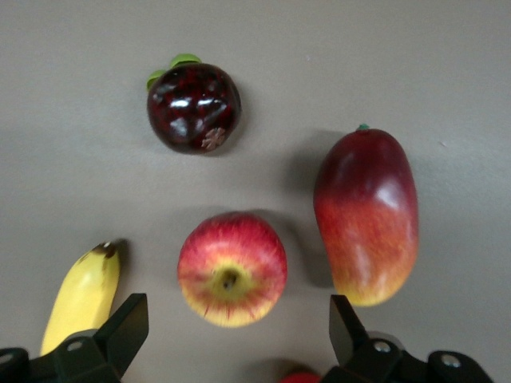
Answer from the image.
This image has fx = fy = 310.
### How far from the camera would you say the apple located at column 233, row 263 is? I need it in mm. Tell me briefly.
Looks like 186mm.

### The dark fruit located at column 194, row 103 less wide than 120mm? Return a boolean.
True

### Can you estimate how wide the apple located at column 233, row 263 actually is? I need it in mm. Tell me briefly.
Around 68mm across.

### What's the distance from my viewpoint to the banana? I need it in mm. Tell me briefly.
Looks like 222mm.

